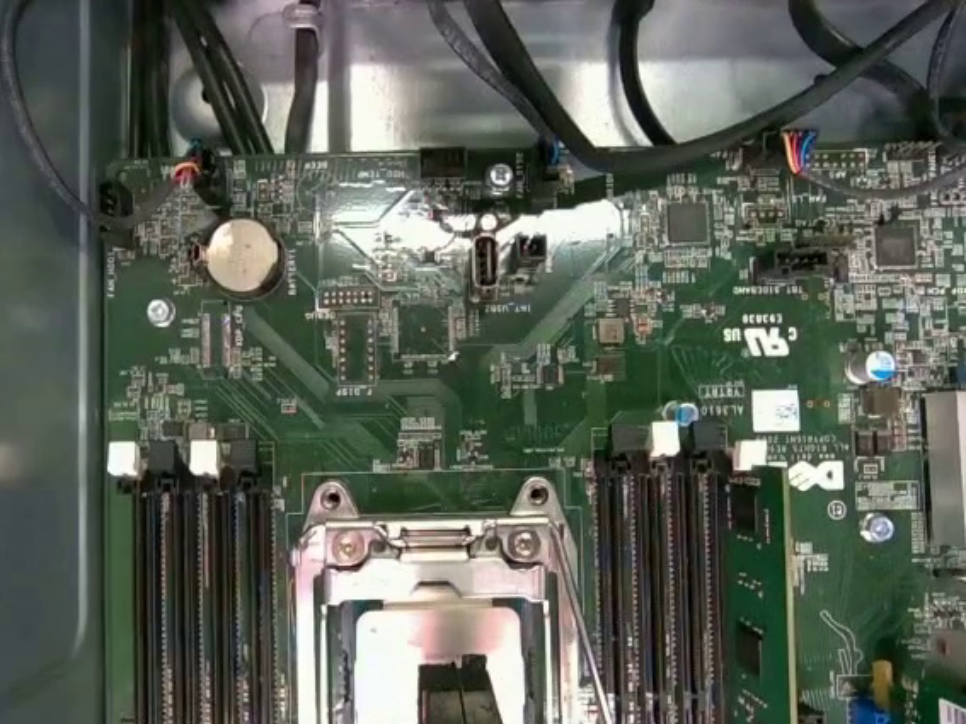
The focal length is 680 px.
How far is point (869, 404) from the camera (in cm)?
18.2
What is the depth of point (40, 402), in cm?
16.0
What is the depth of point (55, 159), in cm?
16.8
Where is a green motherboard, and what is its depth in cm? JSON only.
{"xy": [706, 350], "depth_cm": 18.6}
